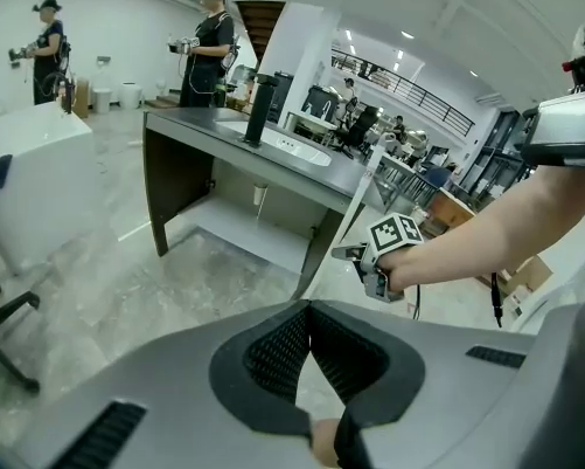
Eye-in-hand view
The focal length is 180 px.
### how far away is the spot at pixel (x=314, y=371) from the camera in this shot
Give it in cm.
71.9 cm.

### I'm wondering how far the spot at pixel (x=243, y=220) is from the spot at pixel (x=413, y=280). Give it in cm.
91.4 cm.

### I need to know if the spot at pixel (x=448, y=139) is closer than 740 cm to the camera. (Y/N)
Y.

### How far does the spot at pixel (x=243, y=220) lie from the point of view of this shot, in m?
1.014 m.

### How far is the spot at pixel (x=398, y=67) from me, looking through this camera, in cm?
333.9 cm.

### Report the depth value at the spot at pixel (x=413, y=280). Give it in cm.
25.8 cm.

